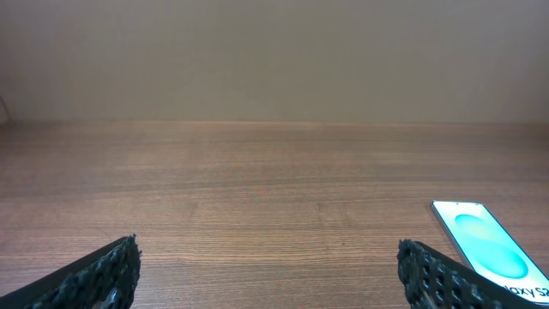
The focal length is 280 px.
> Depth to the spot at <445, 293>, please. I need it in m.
0.07m
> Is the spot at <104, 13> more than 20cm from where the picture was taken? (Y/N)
Y
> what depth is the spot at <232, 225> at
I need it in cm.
35cm
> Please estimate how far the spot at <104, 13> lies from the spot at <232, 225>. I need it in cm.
48cm
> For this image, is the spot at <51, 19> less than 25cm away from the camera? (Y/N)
N
